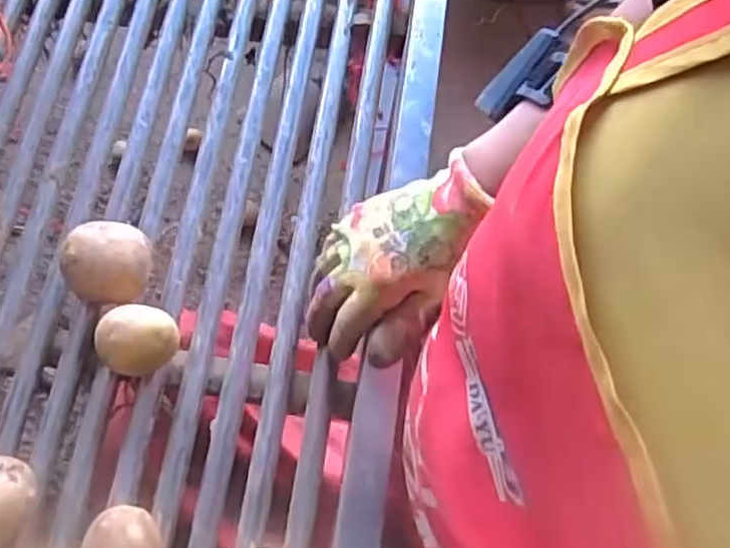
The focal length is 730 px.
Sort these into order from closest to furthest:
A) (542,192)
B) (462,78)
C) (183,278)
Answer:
1. (542,192)
2. (183,278)
3. (462,78)

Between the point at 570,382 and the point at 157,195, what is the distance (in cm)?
41.0

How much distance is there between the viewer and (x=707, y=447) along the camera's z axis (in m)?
0.208

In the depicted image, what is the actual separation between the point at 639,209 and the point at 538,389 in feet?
0.266

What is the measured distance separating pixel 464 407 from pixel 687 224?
170 mm

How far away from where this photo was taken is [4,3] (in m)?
0.625

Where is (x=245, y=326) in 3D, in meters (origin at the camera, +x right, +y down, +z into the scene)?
(-0.091, 0.038, 0.550)

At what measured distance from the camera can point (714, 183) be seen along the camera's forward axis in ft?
0.705

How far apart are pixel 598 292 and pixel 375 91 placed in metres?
0.413

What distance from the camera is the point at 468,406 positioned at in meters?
0.360

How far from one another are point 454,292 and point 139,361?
245mm

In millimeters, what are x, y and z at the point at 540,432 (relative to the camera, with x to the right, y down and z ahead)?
(62, 56, 287)

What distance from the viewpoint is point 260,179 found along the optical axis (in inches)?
57.53

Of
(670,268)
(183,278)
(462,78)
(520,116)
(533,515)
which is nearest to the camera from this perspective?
(670,268)

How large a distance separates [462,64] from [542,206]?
153.2 cm

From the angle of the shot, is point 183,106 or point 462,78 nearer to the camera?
point 183,106

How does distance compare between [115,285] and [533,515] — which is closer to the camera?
[533,515]

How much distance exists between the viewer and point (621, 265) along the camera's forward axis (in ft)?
0.744

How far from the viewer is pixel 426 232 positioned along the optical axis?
465 millimetres

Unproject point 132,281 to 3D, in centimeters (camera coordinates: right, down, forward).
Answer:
(-16.6, 0.5, 50.7)

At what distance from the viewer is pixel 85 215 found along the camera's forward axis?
1.861 ft

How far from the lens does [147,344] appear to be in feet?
1.619

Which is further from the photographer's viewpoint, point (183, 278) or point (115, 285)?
point (183, 278)
